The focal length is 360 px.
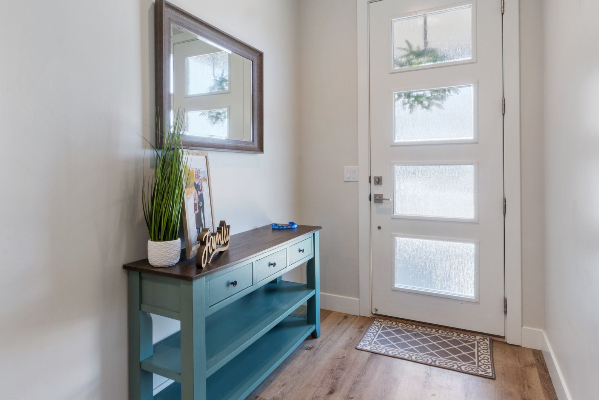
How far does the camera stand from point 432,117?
236 cm

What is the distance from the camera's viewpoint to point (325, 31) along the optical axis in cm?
272

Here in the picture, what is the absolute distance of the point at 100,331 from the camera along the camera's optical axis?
141 centimetres

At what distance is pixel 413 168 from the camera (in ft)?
7.99

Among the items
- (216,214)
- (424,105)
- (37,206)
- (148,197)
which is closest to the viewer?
(37,206)

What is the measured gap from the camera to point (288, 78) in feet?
8.85

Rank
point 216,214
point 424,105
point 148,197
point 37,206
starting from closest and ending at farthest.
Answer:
point 37,206
point 148,197
point 216,214
point 424,105

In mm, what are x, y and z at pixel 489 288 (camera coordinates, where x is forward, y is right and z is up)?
(2255, 1219, -565)

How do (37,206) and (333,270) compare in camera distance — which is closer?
(37,206)

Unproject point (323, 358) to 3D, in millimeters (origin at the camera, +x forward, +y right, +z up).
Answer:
(2074, 143, -916)

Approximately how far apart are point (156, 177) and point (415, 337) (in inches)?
72.7

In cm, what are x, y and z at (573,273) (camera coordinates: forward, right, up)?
(143, 112, -30)

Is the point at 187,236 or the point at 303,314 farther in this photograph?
the point at 303,314

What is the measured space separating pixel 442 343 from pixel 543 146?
1321 mm

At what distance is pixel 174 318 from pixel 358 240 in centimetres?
159

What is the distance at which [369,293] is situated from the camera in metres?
2.62

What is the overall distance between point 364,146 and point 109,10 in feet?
5.63

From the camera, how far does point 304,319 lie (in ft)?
7.79

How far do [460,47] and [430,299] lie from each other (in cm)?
168

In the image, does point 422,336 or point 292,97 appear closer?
point 422,336

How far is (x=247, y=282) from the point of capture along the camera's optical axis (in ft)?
5.46

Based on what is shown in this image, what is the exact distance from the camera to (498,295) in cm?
224

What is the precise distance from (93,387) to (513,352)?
7.16 ft
